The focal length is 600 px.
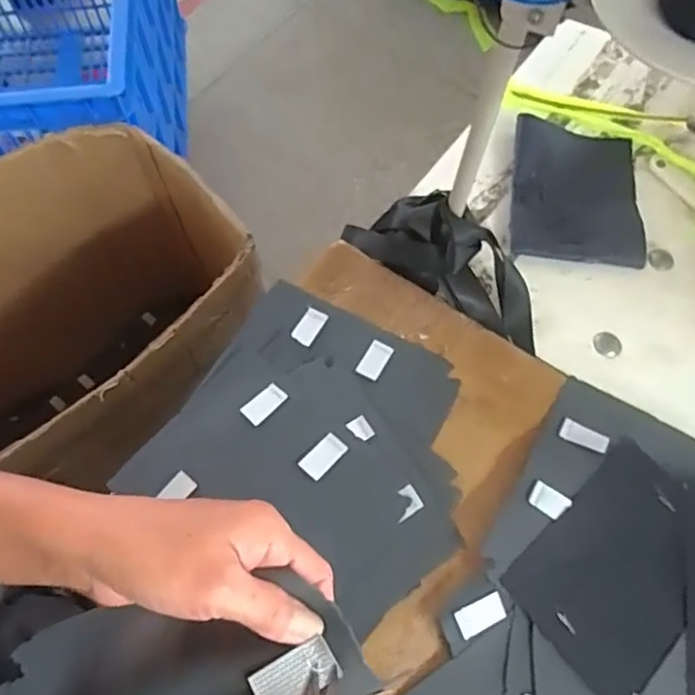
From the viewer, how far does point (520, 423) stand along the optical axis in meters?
0.52

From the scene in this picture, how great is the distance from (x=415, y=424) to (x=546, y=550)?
140mm

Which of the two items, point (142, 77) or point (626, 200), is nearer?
point (626, 200)

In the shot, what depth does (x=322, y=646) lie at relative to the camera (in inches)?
10.36

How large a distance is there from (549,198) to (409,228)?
0.535ft

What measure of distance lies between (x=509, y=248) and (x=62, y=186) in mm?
713

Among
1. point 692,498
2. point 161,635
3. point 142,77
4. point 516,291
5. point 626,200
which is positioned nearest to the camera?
point 161,635

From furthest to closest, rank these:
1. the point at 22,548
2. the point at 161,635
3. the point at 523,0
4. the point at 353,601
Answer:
the point at 353,601
the point at 523,0
the point at 161,635
the point at 22,548

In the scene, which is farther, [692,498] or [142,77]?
[142,77]

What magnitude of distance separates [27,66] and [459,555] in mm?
2158

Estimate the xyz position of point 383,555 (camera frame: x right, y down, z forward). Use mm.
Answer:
(28, 159, 459)

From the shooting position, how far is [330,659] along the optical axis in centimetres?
26.1

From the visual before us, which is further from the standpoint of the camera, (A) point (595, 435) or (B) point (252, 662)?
(A) point (595, 435)

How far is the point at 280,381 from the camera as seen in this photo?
0.52m

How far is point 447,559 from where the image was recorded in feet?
1.54

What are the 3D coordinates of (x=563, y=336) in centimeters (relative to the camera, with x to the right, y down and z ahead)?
(20.1, -1.0, 56.2)

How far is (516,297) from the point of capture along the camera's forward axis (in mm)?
565

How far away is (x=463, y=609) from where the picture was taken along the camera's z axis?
439 millimetres

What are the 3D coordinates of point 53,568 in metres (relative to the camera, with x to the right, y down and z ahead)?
(-0.125, 0.094, 0.255)

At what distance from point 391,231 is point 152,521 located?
1.287 ft

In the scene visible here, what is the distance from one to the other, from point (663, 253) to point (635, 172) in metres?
0.10

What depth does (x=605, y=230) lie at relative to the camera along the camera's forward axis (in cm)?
60.8

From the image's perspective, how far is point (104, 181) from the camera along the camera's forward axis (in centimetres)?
95.4
